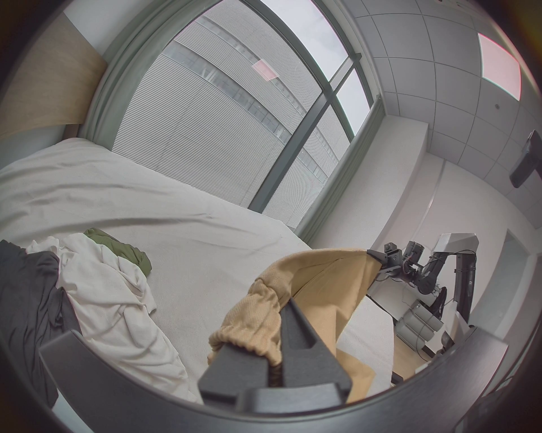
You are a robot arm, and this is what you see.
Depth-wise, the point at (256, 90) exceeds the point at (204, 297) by 0.7 metres.
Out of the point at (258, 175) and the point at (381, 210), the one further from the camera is the point at (381, 210).
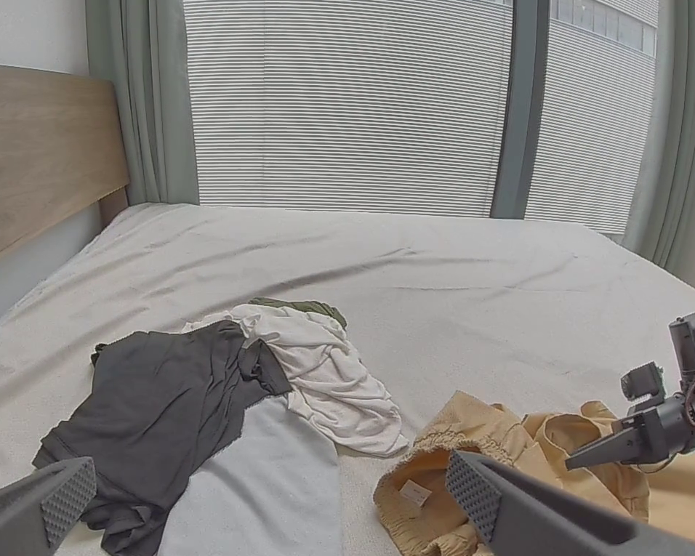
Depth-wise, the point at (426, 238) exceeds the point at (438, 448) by 0.9 metres.
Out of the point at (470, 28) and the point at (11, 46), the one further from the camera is the point at (470, 28).
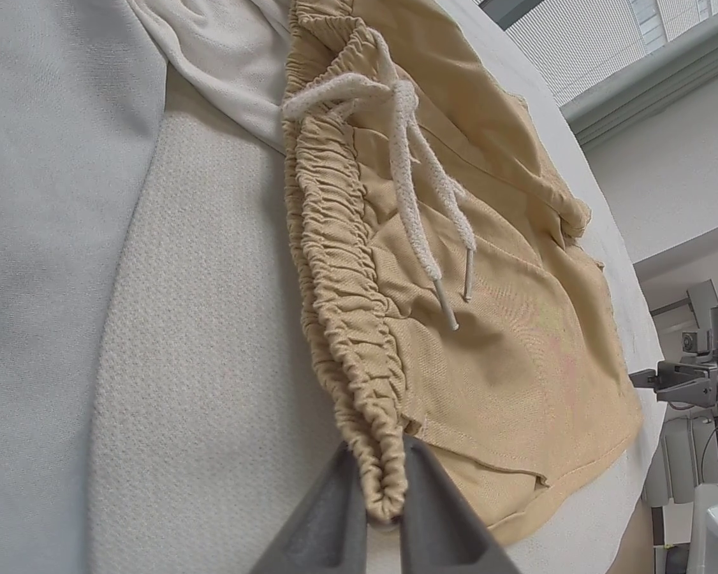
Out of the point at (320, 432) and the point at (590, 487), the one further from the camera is the point at (590, 487).
